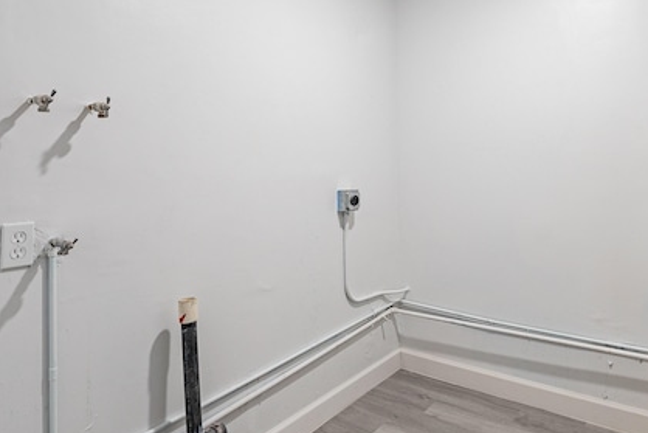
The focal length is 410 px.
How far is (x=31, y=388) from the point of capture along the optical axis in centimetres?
137

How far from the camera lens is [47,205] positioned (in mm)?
1369

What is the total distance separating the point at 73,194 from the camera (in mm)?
1416

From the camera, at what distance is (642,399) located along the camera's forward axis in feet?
6.05

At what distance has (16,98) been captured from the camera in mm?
1299

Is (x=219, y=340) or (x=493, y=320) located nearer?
(x=219, y=340)

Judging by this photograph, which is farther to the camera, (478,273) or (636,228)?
(478,273)

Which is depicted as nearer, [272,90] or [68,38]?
[68,38]

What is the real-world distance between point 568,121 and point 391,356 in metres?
1.77

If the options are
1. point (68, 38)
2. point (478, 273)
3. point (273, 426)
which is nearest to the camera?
point (68, 38)

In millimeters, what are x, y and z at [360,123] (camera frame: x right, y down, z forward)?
(234, -565, 2441)

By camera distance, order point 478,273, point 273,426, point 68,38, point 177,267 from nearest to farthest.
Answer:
point 68,38 → point 177,267 → point 273,426 → point 478,273

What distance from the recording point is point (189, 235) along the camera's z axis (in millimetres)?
1702

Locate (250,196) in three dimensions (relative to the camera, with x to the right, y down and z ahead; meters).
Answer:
(-0.31, -0.10, 1.90)

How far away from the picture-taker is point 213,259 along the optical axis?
1.78 m

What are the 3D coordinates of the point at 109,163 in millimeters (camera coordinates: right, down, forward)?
(-697, -183, 1484)

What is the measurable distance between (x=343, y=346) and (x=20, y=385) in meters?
1.45

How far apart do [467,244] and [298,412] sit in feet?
4.25

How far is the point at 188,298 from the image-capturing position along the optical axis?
5.42ft

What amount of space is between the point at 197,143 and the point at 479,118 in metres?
1.56

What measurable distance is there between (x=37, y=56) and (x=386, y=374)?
234 centimetres

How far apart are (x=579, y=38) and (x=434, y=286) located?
164 cm

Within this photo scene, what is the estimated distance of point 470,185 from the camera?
2.38 meters
